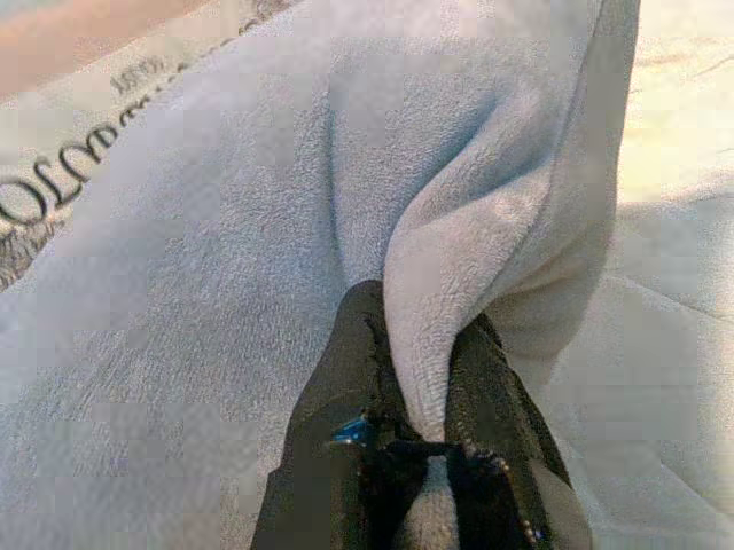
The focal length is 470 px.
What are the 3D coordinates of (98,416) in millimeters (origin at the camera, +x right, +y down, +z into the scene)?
(-53, 29, 92)

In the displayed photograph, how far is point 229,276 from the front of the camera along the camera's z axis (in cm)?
10.6

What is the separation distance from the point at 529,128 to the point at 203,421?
0.091 meters

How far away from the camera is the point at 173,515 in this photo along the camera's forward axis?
8.2 cm

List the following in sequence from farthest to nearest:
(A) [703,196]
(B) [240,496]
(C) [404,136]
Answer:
(A) [703,196] > (C) [404,136] > (B) [240,496]

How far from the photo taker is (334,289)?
0.104 metres

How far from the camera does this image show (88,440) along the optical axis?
9.0 centimetres

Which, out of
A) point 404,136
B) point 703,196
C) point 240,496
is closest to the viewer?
point 240,496

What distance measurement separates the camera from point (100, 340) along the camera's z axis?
10.1 centimetres

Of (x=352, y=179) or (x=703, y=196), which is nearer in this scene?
(x=352, y=179)

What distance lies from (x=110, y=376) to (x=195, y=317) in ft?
0.066

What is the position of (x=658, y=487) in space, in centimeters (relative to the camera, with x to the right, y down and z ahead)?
(14.0, 10.3, 22.1)

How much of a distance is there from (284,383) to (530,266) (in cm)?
5.4

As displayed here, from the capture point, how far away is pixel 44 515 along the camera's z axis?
85mm

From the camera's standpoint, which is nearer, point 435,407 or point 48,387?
point 435,407

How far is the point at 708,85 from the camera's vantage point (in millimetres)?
419

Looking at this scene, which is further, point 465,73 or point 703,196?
point 703,196

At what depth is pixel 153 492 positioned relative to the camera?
0.085 meters

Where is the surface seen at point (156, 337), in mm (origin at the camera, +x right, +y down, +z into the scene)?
(-45, 14, 100)

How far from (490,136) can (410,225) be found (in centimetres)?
2.6

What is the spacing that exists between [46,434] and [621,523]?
9.44 inches

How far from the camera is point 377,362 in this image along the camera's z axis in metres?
0.066

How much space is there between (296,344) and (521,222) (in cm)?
5.2
